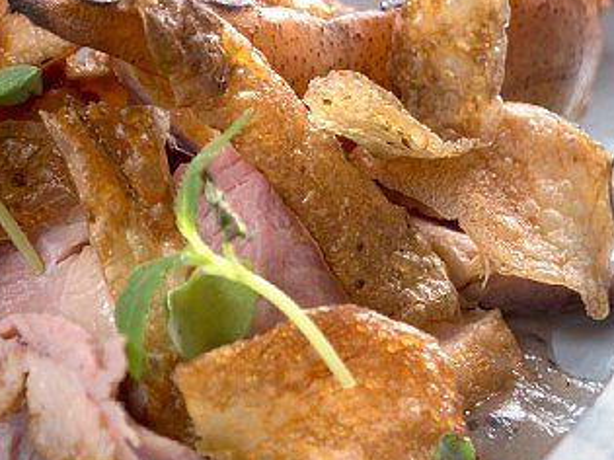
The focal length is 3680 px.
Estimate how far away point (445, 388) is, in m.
0.506
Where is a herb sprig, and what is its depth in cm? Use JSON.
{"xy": [209, 281], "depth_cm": 50.3}
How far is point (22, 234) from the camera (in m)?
0.531
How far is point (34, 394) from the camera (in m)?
0.501
